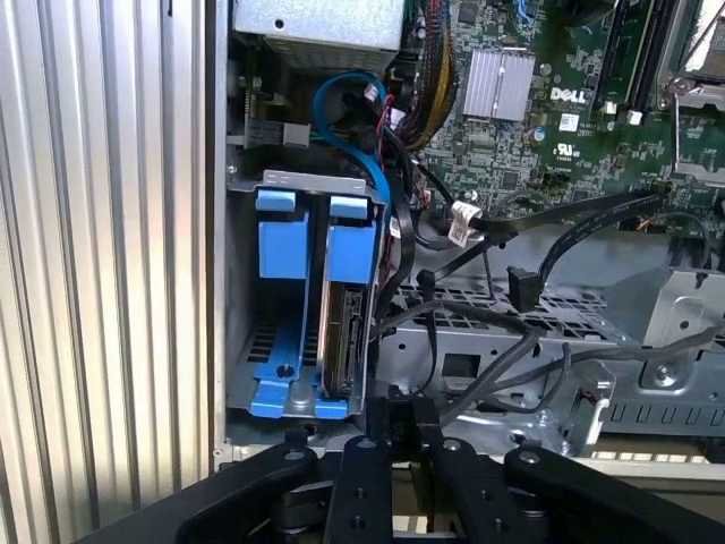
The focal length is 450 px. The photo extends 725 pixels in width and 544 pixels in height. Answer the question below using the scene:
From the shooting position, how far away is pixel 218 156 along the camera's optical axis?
17.6cm

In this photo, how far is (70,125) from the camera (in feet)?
1.040

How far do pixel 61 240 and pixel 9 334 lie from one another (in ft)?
0.320

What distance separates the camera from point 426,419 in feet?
0.446

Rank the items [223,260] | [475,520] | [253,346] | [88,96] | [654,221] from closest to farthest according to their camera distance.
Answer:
[475,520]
[223,260]
[253,346]
[88,96]
[654,221]

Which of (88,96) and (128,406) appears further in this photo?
(128,406)

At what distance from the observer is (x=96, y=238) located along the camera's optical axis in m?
0.344

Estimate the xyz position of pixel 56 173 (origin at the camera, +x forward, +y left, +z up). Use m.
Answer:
(0.327, 0.227, 0.076)

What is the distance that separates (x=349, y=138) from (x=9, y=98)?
0.248 metres

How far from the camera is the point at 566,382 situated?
271mm

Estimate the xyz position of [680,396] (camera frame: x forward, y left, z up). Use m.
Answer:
(0.307, -0.220, -0.083)

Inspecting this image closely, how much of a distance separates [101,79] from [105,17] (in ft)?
0.132

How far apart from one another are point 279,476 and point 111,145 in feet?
1.015

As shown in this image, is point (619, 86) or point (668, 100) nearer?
point (619, 86)

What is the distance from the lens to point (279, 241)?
0.199m

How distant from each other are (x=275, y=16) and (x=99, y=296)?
0.289 m

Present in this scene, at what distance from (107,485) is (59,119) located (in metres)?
0.324

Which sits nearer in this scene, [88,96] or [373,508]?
[373,508]

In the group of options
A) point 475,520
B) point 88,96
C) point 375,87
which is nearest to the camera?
point 475,520

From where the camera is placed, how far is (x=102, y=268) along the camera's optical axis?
35.2cm

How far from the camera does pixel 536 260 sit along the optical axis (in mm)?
367

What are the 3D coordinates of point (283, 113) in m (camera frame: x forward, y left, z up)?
(0.236, 0.042, 0.086)

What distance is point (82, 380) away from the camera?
15.11 inches
